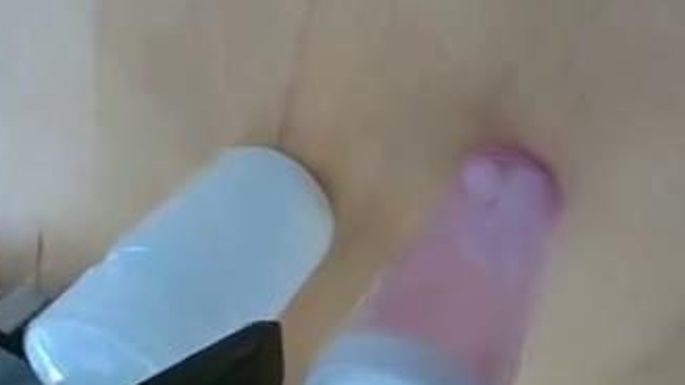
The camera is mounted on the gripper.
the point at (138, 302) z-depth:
120 mm.
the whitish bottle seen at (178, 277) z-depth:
125 mm.
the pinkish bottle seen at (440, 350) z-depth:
85 mm.
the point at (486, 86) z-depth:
123 mm.
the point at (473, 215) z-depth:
114 mm.
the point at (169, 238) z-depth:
132 mm.
